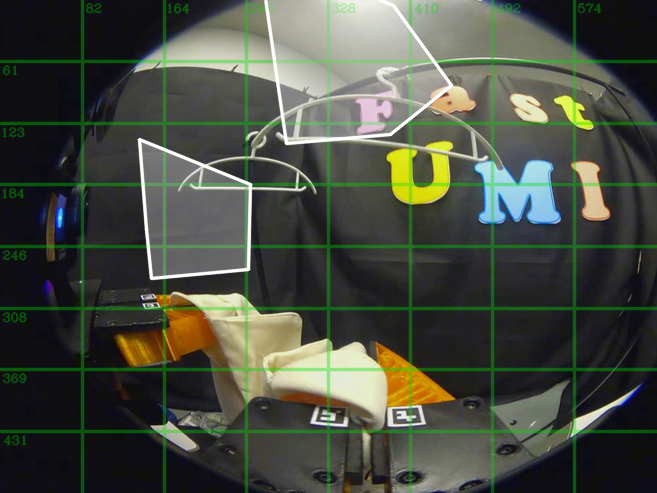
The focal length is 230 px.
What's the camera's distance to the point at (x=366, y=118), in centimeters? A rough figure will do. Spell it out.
One hundred centimetres.
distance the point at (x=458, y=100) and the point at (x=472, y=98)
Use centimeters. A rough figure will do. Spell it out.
Eight centimetres.
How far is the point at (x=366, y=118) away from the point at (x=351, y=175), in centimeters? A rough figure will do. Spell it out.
Forty centimetres.
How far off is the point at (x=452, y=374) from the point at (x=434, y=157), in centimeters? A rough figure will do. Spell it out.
One hundred fifteen centimetres.
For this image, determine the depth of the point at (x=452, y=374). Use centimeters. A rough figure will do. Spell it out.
Seventy-five centimetres.
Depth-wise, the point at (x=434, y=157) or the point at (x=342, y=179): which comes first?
The point at (x=434, y=157).
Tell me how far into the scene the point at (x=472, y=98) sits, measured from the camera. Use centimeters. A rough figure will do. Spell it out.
Sixty-five centimetres.
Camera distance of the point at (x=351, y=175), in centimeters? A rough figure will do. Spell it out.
One hundred three centimetres.
